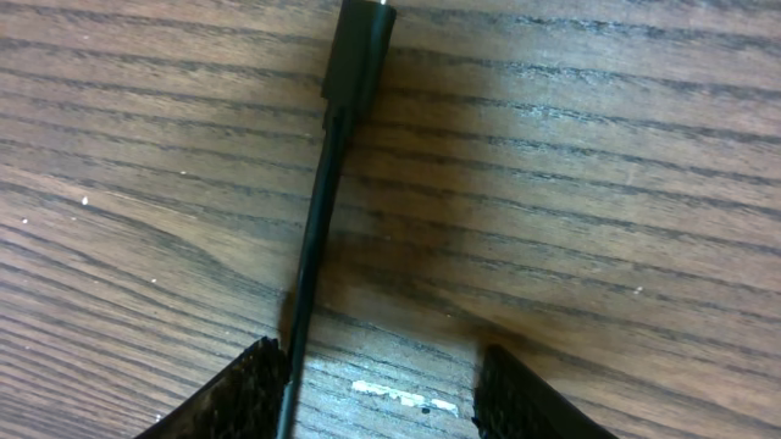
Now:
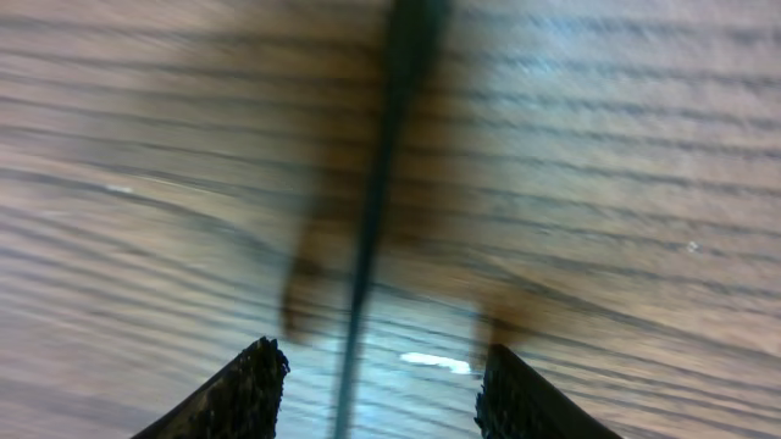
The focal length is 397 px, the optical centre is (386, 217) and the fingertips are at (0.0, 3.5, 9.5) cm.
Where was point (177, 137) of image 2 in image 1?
[139, 154]
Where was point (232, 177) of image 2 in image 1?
[190, 196]
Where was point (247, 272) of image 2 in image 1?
[202, 289]
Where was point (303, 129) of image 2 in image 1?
[263, 154]
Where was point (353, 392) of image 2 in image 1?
[296, 414]
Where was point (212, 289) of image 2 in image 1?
[169, 304]
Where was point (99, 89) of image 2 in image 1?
[65, 105]
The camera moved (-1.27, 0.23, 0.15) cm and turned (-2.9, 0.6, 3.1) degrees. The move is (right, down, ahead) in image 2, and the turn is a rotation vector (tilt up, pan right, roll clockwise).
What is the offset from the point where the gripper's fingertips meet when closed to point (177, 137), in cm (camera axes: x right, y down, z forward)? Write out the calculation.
Same point in image 1: (139, 154)
Lens distortion: small
Without the rotation = (139, 154) rotated by (2.9, -0.6, -3.1) degrees = (127, 147)
Parallax in x = 127 - 177 = -50 px
Pixels from centre = 127 - 386 = -259 px
Depth = (focal length * move right - pixels from centre * move ahead) / parallax = (397 * (-1.27) - (-259) * 0.15) / (-50) = (-504.19 - (-38.85)) / (-50) = -465.34 / (-50) = 9.3 cm
Right of the camera = (x - centre x) * depth / focal length = (177 - 386) * 9.3 / 397 = -4.9 cm
Down from the camera = (y - centre y) * depth / focal length = (137 - 217) * 9.3 / 397 = -1.9 cm
Offset = (right, down, depth) - fingertips = (-4.9, -1.9, 9.3) - (0.0, 3.5, 9.5) = (-4.9, -5.4, -0.2) cm
Between the fingers? no
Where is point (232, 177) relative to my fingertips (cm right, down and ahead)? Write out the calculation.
Same point in image 1: (190, 196)
Lens distortion: small
Without the rotation = (190, 196) rotated by (2.9, -0.6, -3.1) degrees = (183, 186)
Parallax in x = 183 - 232 = -49 px
Pixels from centre = 183 - 386 = -203 px
Depth = (focal length * move right - pixels from centre * move ahead) / parallax = (397 * (-1.27) - (-203) * 0.15) / (-49) = (-504.19 - (-30.45)) / (-49) = -473.74 / (-49) = 9.7 cm
Right of the camera = (x - centre x) * depth / focal length = (232 - 386) * 9.7 / 397 = -3.8 cm
Down from the camera = (y - centre y) * depth / focal length = (177 - 217) * 9.7 / 397 = -1.0 cm
Offset = (right, down, depth) - fingertips = (-3.8, -1.0, 9.7) - (0.0, 3.5, 9.5) = (-3.8, -4.5, 0.2) cm
Between the fingers? no
